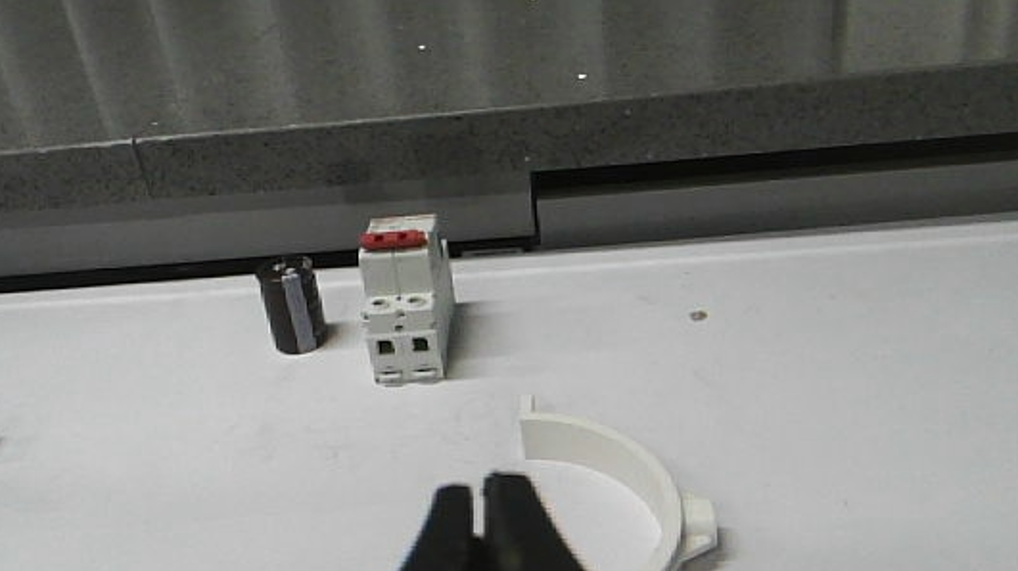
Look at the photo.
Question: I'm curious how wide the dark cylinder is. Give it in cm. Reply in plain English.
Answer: For the dark cylinder, the width is 2.9 centimetres.

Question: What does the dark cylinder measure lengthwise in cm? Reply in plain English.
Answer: Based on the photo, the length of the dark cylinder is estimated at 5.1 centimetres.

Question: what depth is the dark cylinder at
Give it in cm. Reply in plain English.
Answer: The distance from the camera to the dark cylinder comes out to 48.8 centimetres.

